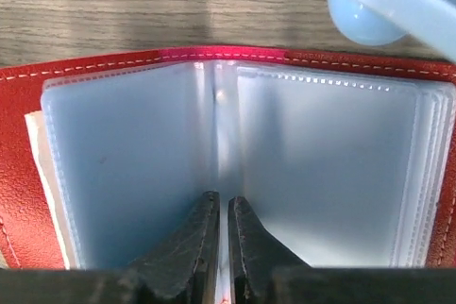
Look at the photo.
How far do I need to slide sideways to line up with the wallet? Tell me briefly. 5.4 cm right.
